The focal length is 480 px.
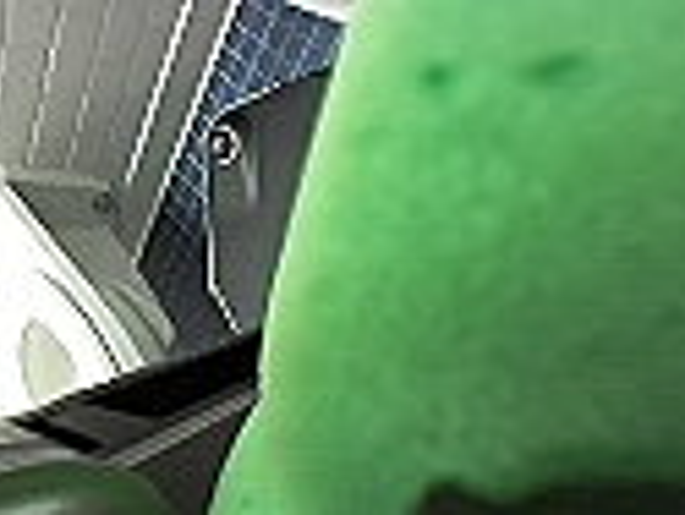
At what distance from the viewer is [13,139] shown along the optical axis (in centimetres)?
82.9

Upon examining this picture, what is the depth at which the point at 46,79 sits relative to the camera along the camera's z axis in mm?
804

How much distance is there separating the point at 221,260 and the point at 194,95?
553 mm

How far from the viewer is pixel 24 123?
2.702 feet

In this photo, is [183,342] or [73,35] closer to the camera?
[73,35]

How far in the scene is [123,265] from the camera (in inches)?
41.61

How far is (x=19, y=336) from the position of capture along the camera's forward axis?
2.645ft

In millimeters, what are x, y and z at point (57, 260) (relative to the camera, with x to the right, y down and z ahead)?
(-470, 5, 745)

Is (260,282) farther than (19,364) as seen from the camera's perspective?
No

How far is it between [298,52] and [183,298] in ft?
2.13

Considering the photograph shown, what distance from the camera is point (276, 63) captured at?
955mm

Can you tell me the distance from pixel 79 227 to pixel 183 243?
239mm

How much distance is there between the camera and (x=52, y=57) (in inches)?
31.01

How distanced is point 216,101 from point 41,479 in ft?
3.42

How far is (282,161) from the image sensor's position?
0.61m

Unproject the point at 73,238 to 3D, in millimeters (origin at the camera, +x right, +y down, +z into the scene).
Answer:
(-598, -43, 1012)

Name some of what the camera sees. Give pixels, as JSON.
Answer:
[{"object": "sponge", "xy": [506, 260]}]

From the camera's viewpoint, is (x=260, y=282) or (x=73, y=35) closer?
(x=260, y=282)
